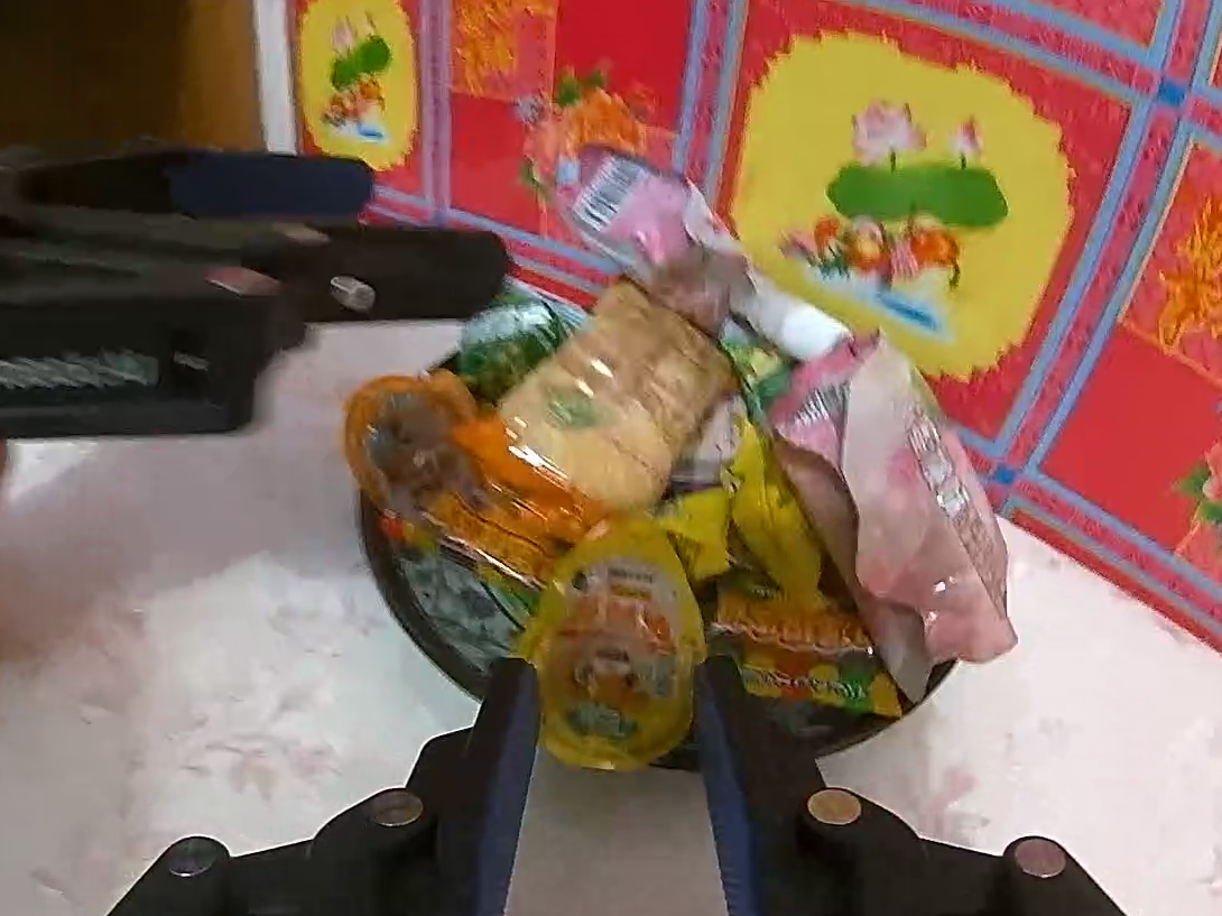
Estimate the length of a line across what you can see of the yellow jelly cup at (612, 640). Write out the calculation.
Real span ≈ 4.5 cm
Opposite edges: (589, 539), (641, 767)
Apparent span = sqrt((641 - 589)^2 + (767 - 539)^2) = 234 px
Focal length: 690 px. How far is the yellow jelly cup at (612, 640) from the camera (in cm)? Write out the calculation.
Distance = focal length * real span / apparent span = 690 * 4.5 / 234 = 13.3 cm
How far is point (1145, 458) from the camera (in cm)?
18.1
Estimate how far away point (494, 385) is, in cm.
18.0
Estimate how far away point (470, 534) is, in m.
0.15
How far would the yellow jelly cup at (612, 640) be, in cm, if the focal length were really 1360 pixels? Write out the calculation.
Distance = focal length * real span / apparent span = 1360 * 4.5 / 234 = 26.2 cm
